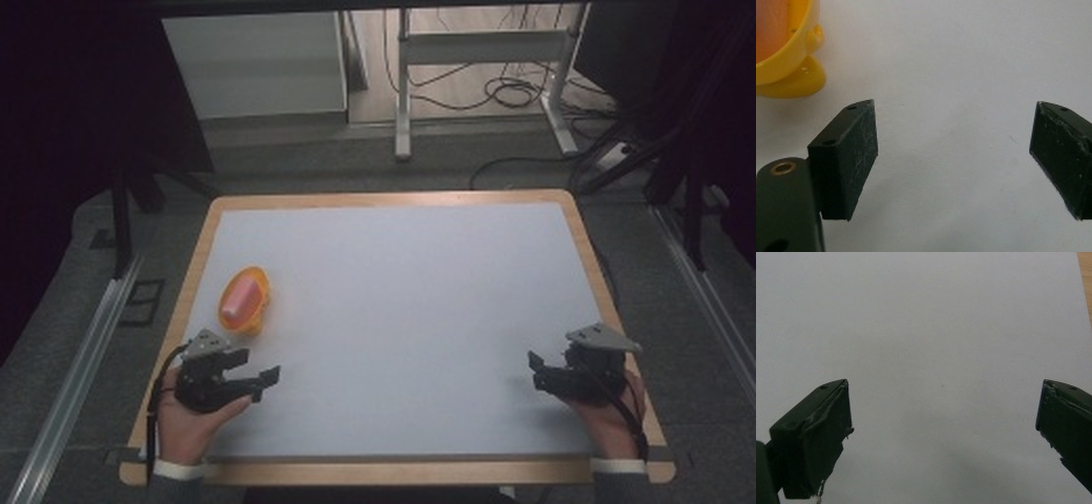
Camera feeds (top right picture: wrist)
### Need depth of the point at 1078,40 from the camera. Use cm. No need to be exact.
The range from the camera to the point at 1078,40 is 23 centimeters.

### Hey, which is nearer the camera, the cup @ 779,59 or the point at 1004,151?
Between the point at 1004,151 and the cup @ 779,59, the nearer to the camera turns out to be the cup @ 779,59.

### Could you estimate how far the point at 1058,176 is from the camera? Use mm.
The point at 1058,176 sits 87 millimeters from the camera.

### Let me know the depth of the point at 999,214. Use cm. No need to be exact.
The point at 999,214 appears at a camera distance of 14 centimeters.

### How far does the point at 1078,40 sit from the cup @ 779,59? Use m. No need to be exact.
distance from the cup @ 779,59 to the point at 1078,40 is roughly 0.25 meters

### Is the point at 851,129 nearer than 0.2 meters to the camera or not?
Yes.

